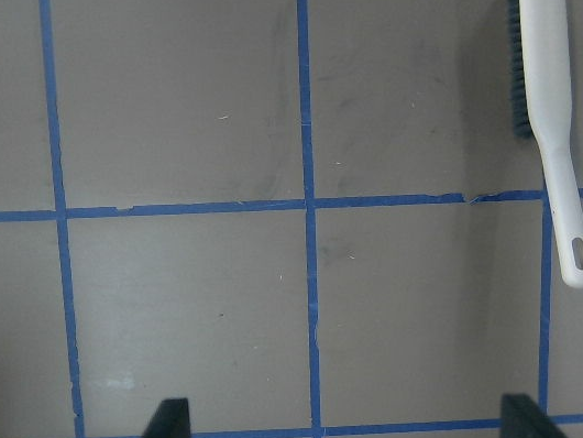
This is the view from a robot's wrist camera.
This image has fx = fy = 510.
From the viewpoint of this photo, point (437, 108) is 49.4 cm away.
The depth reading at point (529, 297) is 51.4 cm.
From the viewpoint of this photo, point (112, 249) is 51.0 cm away.
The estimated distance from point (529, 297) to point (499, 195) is 11.0 cm.
